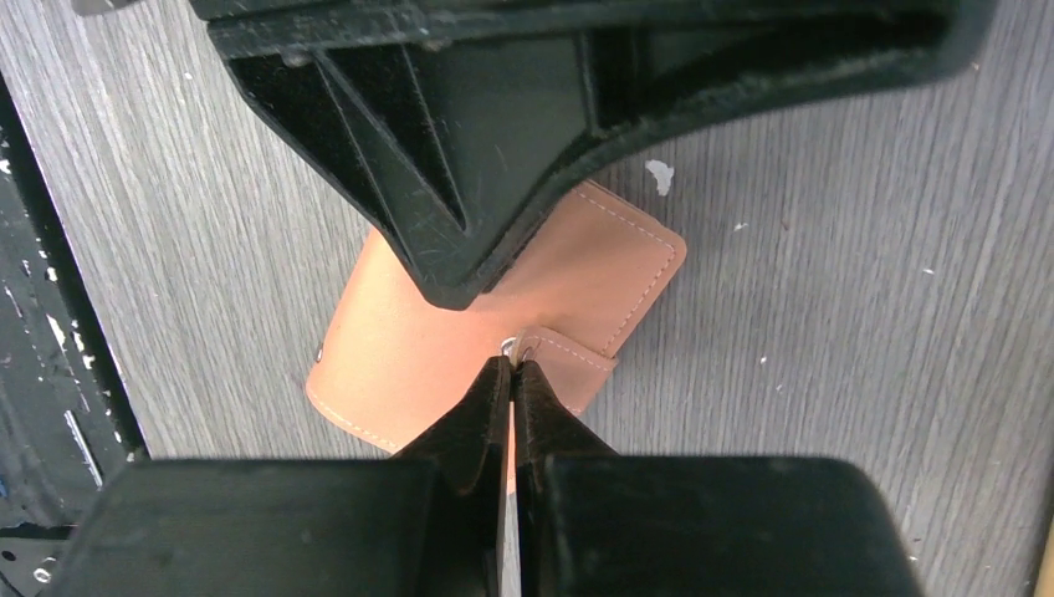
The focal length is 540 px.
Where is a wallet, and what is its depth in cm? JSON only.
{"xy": [404, 353], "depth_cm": 15.8}
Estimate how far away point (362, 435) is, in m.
0.169
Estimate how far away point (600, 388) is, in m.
0.178
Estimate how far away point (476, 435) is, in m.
0.090
